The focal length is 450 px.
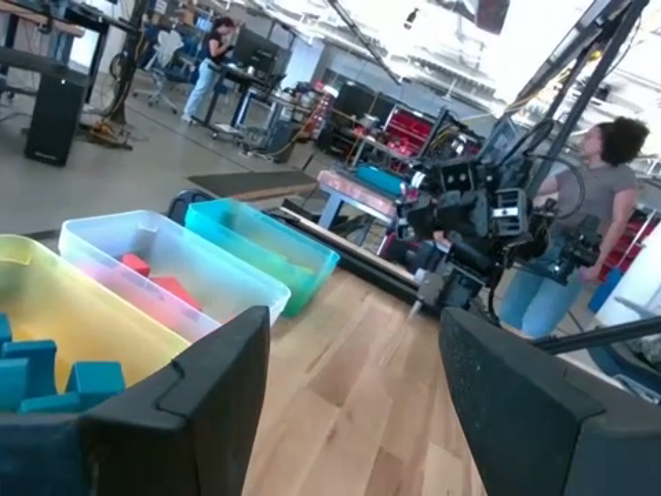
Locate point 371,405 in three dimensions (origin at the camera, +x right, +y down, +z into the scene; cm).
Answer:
(3.9, 15.4, 43.5)

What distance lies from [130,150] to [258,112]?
163.4cm

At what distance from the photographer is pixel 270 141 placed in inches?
196.07

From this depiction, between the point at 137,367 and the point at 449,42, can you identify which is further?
the point at 449,42

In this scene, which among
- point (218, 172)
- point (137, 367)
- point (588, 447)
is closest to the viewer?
point (588, 447)

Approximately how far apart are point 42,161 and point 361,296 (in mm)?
3045

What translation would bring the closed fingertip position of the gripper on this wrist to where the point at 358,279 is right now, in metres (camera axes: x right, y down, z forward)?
(0.040, 0.033, 0.661)

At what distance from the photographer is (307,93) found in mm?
4843

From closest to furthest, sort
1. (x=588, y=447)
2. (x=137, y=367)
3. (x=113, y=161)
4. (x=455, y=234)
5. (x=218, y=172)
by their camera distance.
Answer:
(x=588, y=447) → (x=137, y=367) → (x=455, y=234) → (x=113, y=161) → (x=218, y=172)

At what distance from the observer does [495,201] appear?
2.035 feet

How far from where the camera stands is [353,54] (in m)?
4.745

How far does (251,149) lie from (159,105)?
4.427 ft

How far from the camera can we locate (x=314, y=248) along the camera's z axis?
0.624m

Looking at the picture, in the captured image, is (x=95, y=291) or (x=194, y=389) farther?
(x=95, y=291)

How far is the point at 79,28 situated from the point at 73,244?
3.635 meters

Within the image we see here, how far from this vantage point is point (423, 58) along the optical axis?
4.494 metres

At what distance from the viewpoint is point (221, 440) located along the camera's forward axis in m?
0.070

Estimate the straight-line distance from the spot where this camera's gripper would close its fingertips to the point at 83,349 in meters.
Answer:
0.280

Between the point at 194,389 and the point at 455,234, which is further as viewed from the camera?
the point at 455,234

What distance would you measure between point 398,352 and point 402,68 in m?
4.536

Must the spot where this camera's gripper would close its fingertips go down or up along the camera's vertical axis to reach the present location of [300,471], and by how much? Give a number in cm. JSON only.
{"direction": "down", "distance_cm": 14.1}

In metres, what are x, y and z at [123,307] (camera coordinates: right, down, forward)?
(-0.140, 0.040, 0.298)

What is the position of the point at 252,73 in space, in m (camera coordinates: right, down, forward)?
(-0.852, -1.900, 4.851)

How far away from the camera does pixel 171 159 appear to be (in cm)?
425.0

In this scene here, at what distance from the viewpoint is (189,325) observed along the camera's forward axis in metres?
0.332

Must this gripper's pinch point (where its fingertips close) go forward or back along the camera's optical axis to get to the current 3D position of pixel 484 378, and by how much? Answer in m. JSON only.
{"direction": "back", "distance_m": 0.025}

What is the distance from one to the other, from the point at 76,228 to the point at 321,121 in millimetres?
4652
